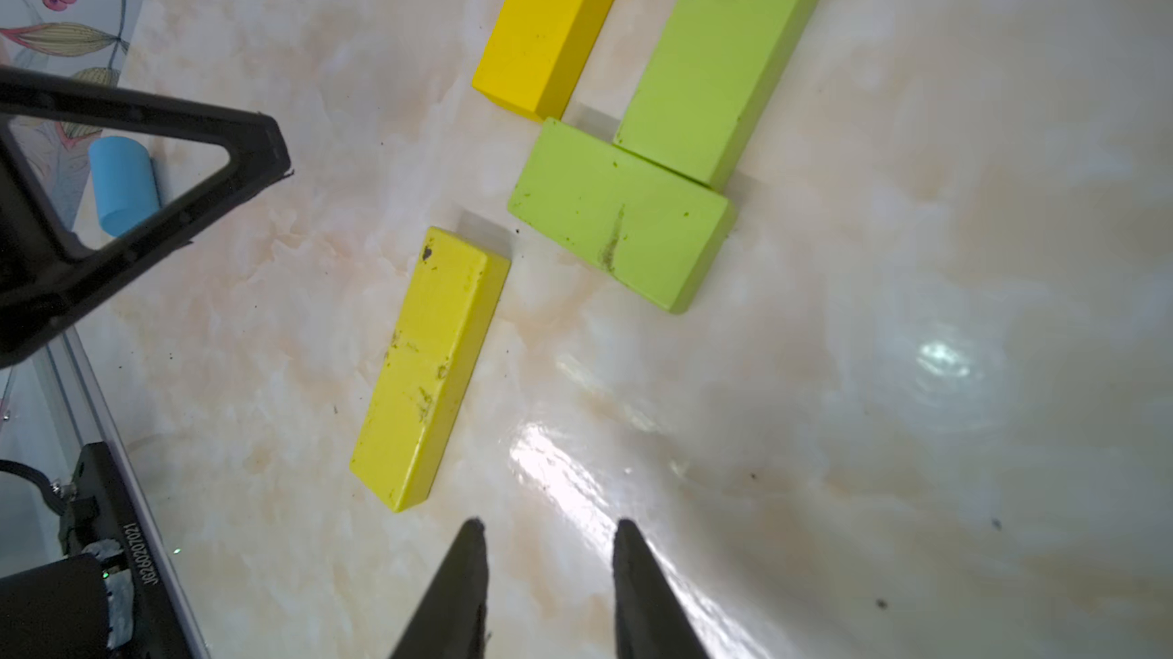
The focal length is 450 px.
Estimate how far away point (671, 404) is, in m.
0.127
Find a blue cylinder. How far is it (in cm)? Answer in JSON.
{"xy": [118, 157], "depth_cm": 28.6}
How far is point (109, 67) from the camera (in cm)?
37.8
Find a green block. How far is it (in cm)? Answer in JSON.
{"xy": [621, 211], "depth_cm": 12.4}
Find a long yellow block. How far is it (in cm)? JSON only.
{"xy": [459, 275], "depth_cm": 15.1}
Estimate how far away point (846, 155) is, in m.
0.112
